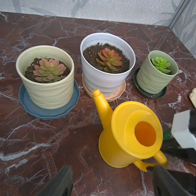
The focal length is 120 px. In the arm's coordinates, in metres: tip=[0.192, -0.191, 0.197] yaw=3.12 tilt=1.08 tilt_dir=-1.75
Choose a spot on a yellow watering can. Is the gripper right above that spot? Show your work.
Yellow watering can: pixel (127, 141)
Where the gripper would land: (85, 182)
Error right in the image ~ 0.044 m
Error up in the image ~ 0.047 m
Image right, in the arm's axes = (cos(yaw), sin(yaw)) = (cos(3.12), sin(3.12)) = (-1.000, 0.022)
Image up, in the arm's axes = (-sin(yaw), cos(yaw)) = (-0.022, -1.000)
Move = error right * image right + error up * image up = 0.044 * (-1.000, 0.022) + 0.047 * (-0.022, -1.000) = (-0.045, -0.046) m
New position = tip + move = (0.192, -0.191) + (-0.045, -0.046) = (0.147, -0.237) m
Distance to move = sqrt((-0.045)**2 + (-0.046)**2) = 0.064 m
Lined up (within 0.02 m)? 0.064 >= 0.02, so no
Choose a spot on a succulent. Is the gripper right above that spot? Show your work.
Succulent: pixel (161, 64)
Where the gripper would land: (85, 182)
Error right in the image ~ 0.186 m
Error up in the image ~ 0.284 m
Image right, in the arm's axes = (cos(yaw), sin(yaw)) = (cos(3.12), sin(3.12)) = (-1.000, 0.022)
Image up, in the arm's axes = (-sin(yaw), cos(yaw)) = (-0.022, -1.000)
Move = error right * image right + error up * image up = 0.186 * (-1.000, 0.022) + 0.284 * (-0.022, -1.000) = (-0.192, -0.280) m
New position = tip + move = (0.192, -0.191) + (-0.192, -0.280) = (0.000, -0.471) m
Distance to move = sqrt((-0.192)**2 + (-0.280)**2) = 0.340 m
Lined up (within 0.02 m)? 0.340 >= 0.02, so no
